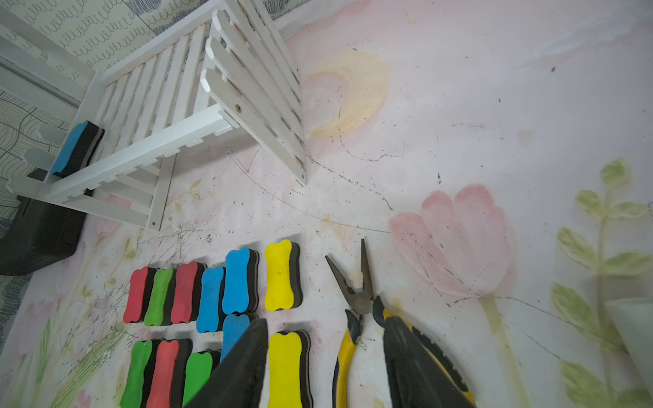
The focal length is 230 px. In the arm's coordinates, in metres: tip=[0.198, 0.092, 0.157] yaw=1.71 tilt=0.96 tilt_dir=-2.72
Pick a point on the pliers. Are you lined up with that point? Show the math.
Pliers: pixel (359, 299)
Going straight down, the gripper lands at: (379, 323)
Error right in the picture ≈ -0.019 m
Error up in the picture ≈ 0.019 m
Picture right, in the arm's axes = (cos(yaw), sin(yaw)) = (cos(1.71), sin(1.71)) = (-0.139, 0.990)
Picture up, in the arm's axes = (-sin(yaw), cos(yaw)) = (-0.990, -0.139)
Move = error right × picture right + error up × picture up = -0.019 × (-0.139, 0.990) + 0.019 × (-0.990, -0.139) = (-0.016, -0.021) m
Target = tip + move = (0.198, 0.092) + (-0.016, -0.021) = (0.182, 0.071) m
Length of the move = √((-0.016)² + (-0.021)²) = 0.026 m
Lined up (within 0.02 m)? 0.026 ≥ 0.02, so no
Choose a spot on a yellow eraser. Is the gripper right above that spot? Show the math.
Yellow eraser: pixel (282, 254)
Going straight down, the gripper lands at: (379, 323)
Error right in the picture ≈ -0.104 m
Error up in the picture ≈ 0.065 m
Picture right, in the arm's axes = (cos(yaw), sin(yaw)) = (cos(1.71), sin(1.71)) = (-0.139, 0.990)
Picture up, in the arm's axes = (-sin(yaw), cos(yaw)) = (-0.990, -0.139)
Move = error right × picture right + error up × picture up = -0.104 × (-0.139, 0.990) + 0.065 × (-0.990, -0.139) = (-0.050, -0.112) m
Target = tip + move = (0.198, 0.092) + (-0.050, -0.112) = (0.148, -0.020) m
Length of the move = √((-0.050)² + (-0.112)²) = 0.123 m
Lined up (within 0.02 m)? 0.123 ≥ 0.02, so no
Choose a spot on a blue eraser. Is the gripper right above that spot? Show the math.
Blue eraser: pixel (239, 301)
Going straight down, the gripper lands at: (379, 323)
Error right in the picture ≈ -0.161 m
Error up in the picture ≈ 0.020 m
Picture right, in the arm's axes = (cos(yaw), sin(yaw)) = (cos(1.71), sin(1.71)) = (-0.139, 0.990)
Picture up, in the arm's axes = (-sin(yaw), cos(yaw)) = (-0.990, -0.139)
Move = error right × picture right + error up × picture up = -0.161 × (-0.139, 0.990) + 0.020 × (-0.990, -0.139) = (0.003, -0.162) m
Target = tip + move = (0.198, 0.092) + (0.003, -0.162) = (0.201, -0.070) m
Length of the move = √(0.003² + (-0.162)²) = 0.162 m
Lined up (within 0.02 m)? 0.162 ≥ 0.02, so no
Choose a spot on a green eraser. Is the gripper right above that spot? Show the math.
Green eraser: pixel (162, 298)
Going straight down, the gripper lands at: (379, 323)
Error right in the picture ≈ -0.296 m
Error up in the picture ≈ 0.023 m
Picture right, in the arm's axes = (cos(yaw), sin(yaw)) = (cos(1.71), sin(1.71)) = (-0.139, 0.990)
Picture up, in the arm's axes = (-sin(yaw), cos(yaw)) = (-0.990, -0.139)
Move = error right × picture right + error up × picture up = -0.296 × (-0.139, 0.990) + 0.023 × (-0.990, -0.139) = (0.018, -0.296) m
Target = tip + move = (0.198, 0.092) + (0.018, -0.296) = (0.216, -0.204) m
Length of the move = √(0.018² + (-0.296)²) = 0.297 m
Lined up (within 0.02 m)? 0.297 ≥ 0.02, so no
